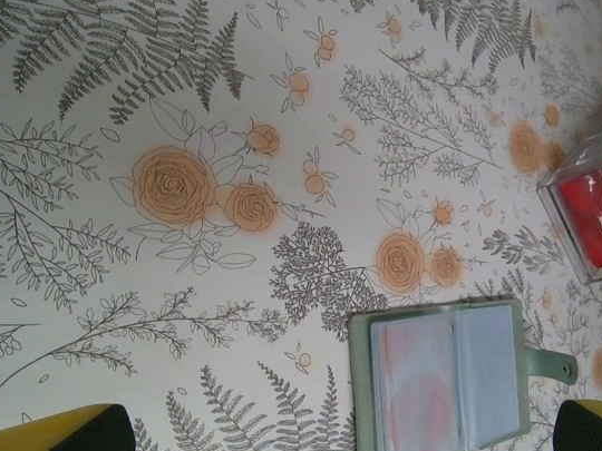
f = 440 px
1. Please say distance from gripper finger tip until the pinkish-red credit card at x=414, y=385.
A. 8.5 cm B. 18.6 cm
B
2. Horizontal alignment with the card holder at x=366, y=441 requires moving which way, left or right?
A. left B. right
B
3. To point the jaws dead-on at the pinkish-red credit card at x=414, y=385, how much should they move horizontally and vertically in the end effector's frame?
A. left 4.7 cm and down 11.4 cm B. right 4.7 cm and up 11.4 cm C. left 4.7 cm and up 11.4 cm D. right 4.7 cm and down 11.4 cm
D
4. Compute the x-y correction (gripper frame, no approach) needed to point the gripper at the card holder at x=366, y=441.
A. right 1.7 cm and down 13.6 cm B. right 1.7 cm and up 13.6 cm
A
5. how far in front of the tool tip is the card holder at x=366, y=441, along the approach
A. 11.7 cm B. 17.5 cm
A
